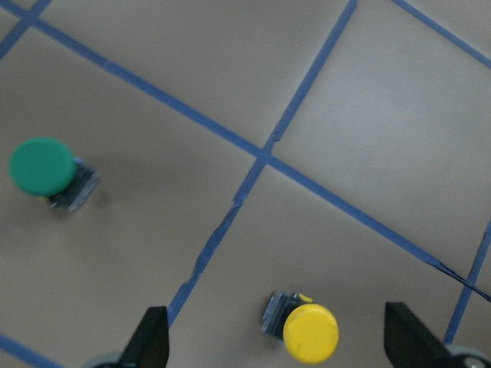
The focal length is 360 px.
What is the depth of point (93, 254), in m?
0.288
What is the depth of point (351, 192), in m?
0.338
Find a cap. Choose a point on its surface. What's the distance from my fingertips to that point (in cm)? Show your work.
Where the fingertips would meet: at (273, 312), depth ≈ 16.0 cm
Cap: at (311, 333), depth ≈ 23.2 cm
Forward = object depth - fingertip depth = 23.2 - 16.0 = 7.2 cm
Right of the fingertips ≈ 3.0 cm
Down from the fingertips ≈ 4.0 cm
Total distance = sqrt(forward^2 + right^2 + down^2) = sqrt(7.2^2 + 3.0^2 + 4.0^2) = 8.8 cm
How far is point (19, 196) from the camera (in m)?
0.285
